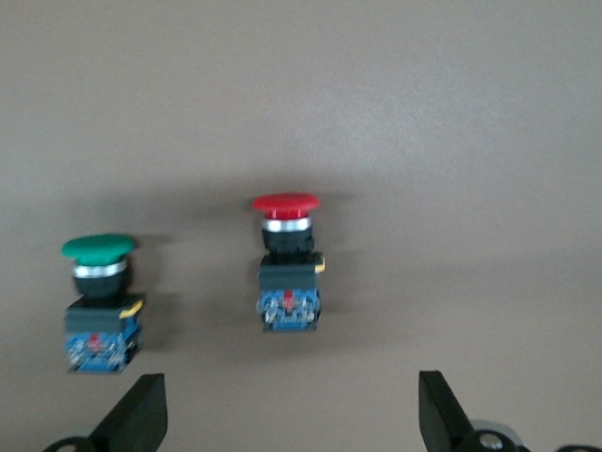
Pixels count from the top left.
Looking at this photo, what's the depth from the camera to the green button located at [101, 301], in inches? Roughly 10.5 in
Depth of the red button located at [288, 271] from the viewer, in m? Roughly 0.257 m
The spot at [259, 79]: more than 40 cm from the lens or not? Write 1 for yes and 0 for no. 0
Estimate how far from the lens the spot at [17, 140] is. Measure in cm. Roughly 27.4 cm
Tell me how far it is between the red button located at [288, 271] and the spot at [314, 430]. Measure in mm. Roughly 123 mm
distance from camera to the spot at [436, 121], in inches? Roughly 10.4 in
